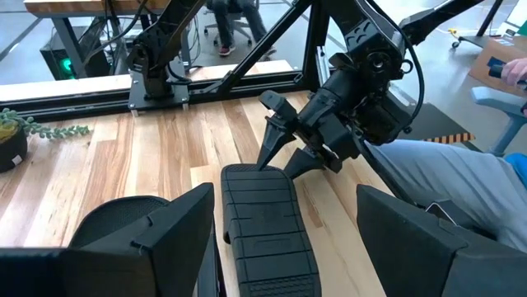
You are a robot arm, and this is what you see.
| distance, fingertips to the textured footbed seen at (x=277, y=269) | 23.4 cm |
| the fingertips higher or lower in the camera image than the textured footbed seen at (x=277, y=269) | higher |
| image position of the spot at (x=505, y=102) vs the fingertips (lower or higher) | higher |
